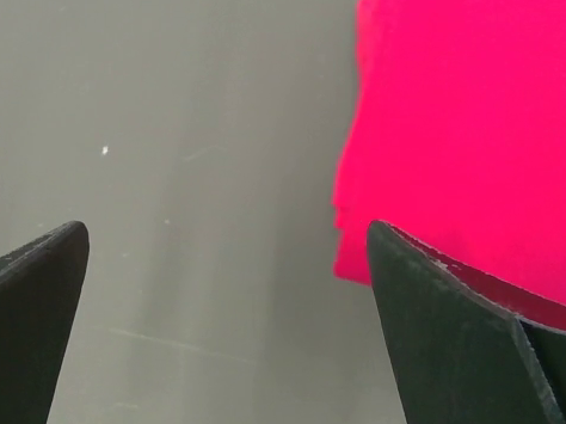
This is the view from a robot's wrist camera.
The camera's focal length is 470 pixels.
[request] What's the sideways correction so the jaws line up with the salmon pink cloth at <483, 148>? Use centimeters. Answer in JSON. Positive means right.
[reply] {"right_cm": 11.0}
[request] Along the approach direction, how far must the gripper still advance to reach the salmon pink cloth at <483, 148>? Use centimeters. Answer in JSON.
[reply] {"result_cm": 5.5}
